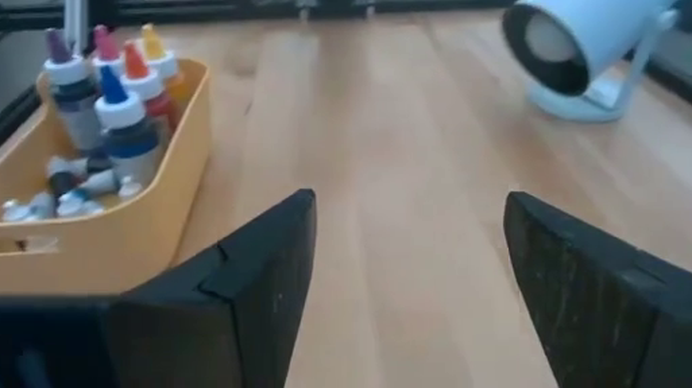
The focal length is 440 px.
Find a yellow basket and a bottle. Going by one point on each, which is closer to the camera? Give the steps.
Yellow basket: at (115, 247), depth ≈ 24.0 cm
Bottle: at (73, 89), depth ≈ 33.5 cm
Comparison: 24.0 < 33.5
Answer: yellow basket
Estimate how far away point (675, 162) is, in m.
0.386
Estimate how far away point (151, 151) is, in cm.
30.1
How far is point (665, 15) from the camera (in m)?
0.371
